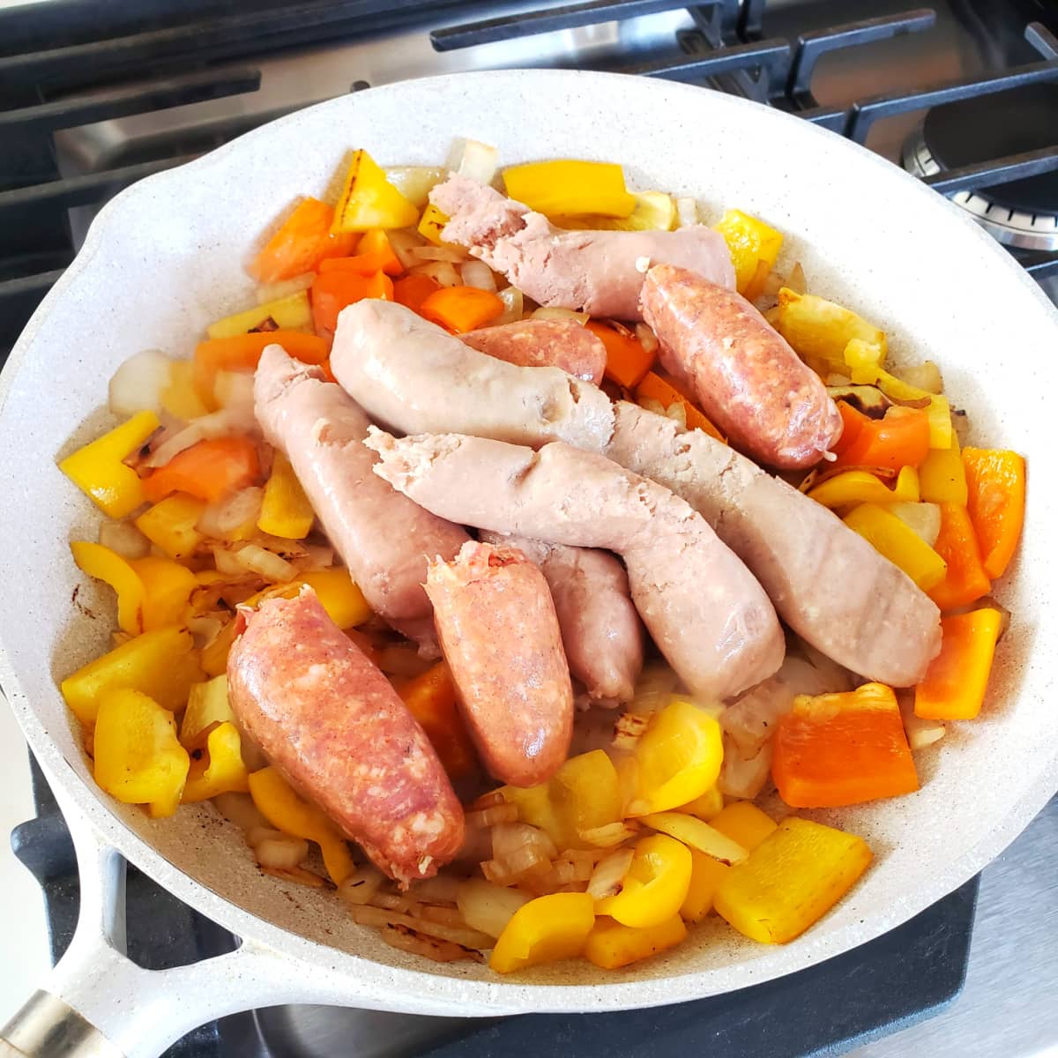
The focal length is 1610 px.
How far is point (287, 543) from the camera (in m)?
0.46
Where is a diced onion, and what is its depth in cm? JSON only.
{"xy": [139, 383], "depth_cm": 48.7}
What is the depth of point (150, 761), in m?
0.41
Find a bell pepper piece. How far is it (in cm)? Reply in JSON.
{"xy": [790, 880], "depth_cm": 40.9}
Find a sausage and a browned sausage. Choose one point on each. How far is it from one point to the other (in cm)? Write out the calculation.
Sausage: pixel (609, 519), depth ≈ 43.0 cm
Browned sausage: pixel (342, 736), depth ≈ 40.4 cm
Difference in the image plane ≈ 8.8 cm
Depth difference = 43.0 - 40.4 = 2.6 cm
Total distance = √(difference in the image plane² + depth difference²) = √(8.8² + 2.6²) = 9.2 cm
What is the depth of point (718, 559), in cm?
43.2
